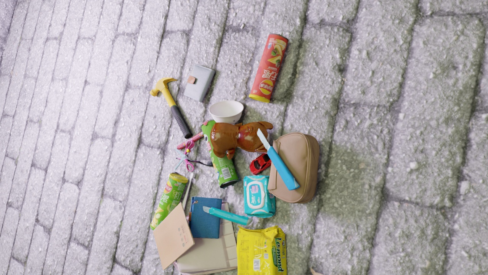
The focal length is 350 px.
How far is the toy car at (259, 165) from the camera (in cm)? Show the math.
Edge pixels: (250, 171), (269, 157)
True size ≈ 7.4 cm
Size in the image = √((269 − 250)² + (171 − 157)²) = 24 px
Distance = focal length × true size ÷ size in the image = 350 × 7.4 ÷ 24 = 107.9 cm
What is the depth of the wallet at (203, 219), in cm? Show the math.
Edge pixels: (205, 197), (205, 238)
True size ≈ 13.4 cm
Size in the image = 238 − 197 = 41 px
Distance = focal length × true size ÷ size in the image = 350 × 13.4 ÷ 41 = 114.4 cm
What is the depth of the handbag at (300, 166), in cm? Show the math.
Edge pixels: (293, 132), (293, 203)
True size ≈ 20.7 cm
Size in the image = 203 − 132 = 71 px
Distance = focal length × true size ÷ size in the image = 350 × 20.7 ÷ 71 = 102.0 cm
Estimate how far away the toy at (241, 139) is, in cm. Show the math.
Edge pixels: (211, 129), (272, 128)
True size ≈ 19.7 cm
Size in the image = √((272 − 211)² + (129 − 128)²) = 61 px
Distance = focal length × true size ÷ size in the image = 350 × 19.7 ÷ 61 = 113.0 cm
